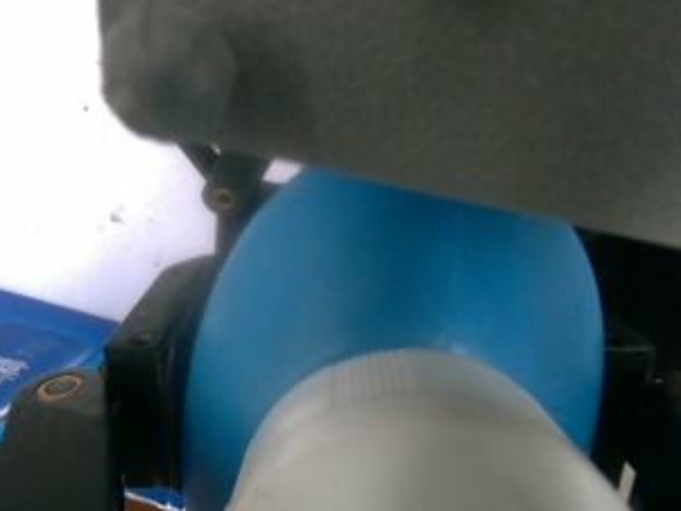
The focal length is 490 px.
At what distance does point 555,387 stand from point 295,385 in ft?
0.120

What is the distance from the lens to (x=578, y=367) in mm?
73

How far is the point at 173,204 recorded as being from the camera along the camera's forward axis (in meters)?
0.338

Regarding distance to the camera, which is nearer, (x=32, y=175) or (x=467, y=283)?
(x=467, y=283)

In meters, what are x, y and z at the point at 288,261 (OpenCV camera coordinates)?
(-0.007, 0.001, 0.068)

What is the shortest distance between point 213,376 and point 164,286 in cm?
2.7

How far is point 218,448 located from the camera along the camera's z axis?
0.232ft

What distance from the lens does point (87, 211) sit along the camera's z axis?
336mm

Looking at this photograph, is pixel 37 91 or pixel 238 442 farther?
pixel 37 91

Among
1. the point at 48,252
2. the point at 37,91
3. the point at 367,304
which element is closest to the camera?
the point at 367,304

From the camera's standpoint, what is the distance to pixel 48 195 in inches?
13.06

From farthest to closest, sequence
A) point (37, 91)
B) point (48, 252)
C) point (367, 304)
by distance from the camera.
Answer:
1. point (48, 252)
2. point (37, 91)
3. point (367, 304)

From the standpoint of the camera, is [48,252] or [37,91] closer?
[37,91]

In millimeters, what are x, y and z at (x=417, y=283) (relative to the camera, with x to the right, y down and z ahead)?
(10, 4, 66)

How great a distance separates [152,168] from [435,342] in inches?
12.26

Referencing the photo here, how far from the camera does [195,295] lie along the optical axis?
9.0 cm

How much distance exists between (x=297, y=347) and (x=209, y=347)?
1.7cm

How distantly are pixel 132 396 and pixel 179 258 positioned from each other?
0.287 metres

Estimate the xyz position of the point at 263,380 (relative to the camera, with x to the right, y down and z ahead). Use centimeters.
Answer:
(-1.1, 1.7, 6.6)

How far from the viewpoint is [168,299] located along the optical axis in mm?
87

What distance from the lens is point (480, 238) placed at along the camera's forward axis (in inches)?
2.69

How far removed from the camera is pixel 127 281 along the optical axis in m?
0.349

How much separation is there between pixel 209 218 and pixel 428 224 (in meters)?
0.295
